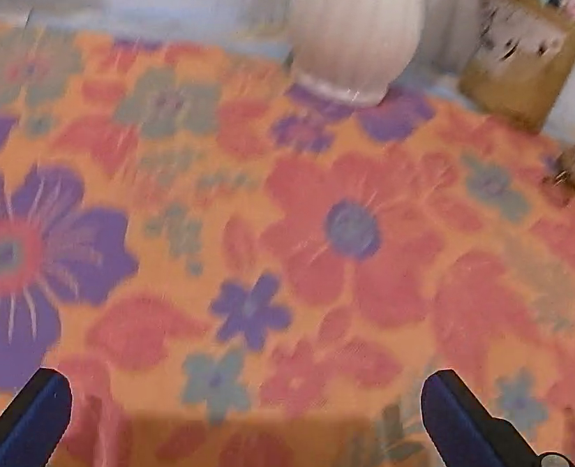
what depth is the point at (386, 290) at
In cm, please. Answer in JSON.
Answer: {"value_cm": 19.7}
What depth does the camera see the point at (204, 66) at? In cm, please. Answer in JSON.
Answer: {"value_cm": 29.1}
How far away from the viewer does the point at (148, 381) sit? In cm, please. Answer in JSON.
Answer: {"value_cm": 14.5}
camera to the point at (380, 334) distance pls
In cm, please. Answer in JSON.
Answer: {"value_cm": 18.0}
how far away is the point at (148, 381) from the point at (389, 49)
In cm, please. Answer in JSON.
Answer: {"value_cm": 24.2}
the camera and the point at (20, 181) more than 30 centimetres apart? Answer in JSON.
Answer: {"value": false}
